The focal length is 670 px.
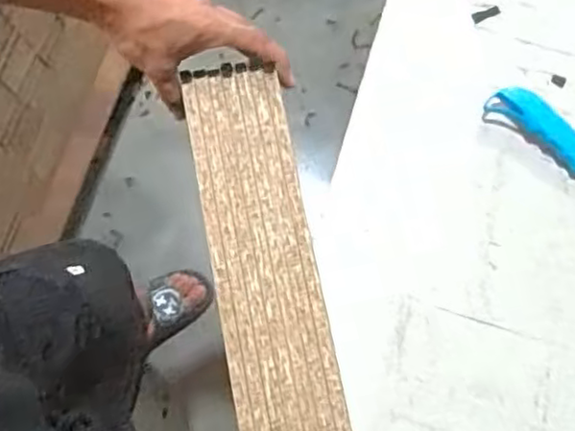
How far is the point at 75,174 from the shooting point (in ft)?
4.395

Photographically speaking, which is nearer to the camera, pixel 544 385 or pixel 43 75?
pixel 544 385

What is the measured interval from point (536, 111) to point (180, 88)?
1.132 feet

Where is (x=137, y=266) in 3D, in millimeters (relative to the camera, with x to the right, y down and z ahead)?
(-313, 106, 1411)

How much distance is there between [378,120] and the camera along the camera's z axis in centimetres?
66.8

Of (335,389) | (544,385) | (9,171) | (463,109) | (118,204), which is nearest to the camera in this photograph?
(335,389)

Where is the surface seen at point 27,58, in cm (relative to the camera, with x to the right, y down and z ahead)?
(-43.8, -26.6, 112.4)

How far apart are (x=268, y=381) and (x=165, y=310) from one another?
837 millimetres

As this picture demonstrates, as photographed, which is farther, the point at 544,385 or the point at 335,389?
the point at 544,385

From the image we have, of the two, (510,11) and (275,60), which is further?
(510,11)

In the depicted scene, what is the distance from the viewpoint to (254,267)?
556 millimetres

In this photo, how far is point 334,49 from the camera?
152.5 cm

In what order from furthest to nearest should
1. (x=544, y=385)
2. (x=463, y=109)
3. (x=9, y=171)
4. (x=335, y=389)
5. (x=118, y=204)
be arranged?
(x=118, y=204) → (x=9, y=171) → (x=463, y=109) → (x=544, y=385) → (x=335, y=389)

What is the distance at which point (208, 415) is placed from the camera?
1.446 metres

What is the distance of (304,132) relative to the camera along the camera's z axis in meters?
1.479

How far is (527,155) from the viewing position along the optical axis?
2.130 feet

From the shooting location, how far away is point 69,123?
128.5 cm

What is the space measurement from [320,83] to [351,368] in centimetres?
99.6

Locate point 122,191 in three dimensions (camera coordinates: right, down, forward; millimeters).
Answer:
(-365, -54, 1484)

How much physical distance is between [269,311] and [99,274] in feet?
1.032

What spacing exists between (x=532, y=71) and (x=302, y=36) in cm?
91.5

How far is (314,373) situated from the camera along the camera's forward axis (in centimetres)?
53.6

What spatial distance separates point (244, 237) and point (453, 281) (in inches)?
8.36
